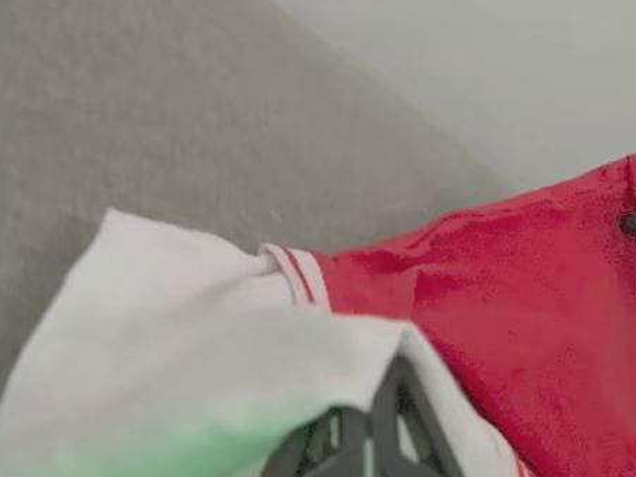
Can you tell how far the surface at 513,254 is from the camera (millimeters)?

It's 319 mm away.

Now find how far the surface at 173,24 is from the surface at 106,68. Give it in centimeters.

It comes to 4.5 cm.

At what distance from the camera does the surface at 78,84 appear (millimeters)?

That's 200 mm.

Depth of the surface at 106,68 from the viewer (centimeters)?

It's 21.0 cm away.

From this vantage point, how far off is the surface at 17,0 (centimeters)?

20.2 cm or so.

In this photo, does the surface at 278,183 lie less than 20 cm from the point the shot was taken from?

no

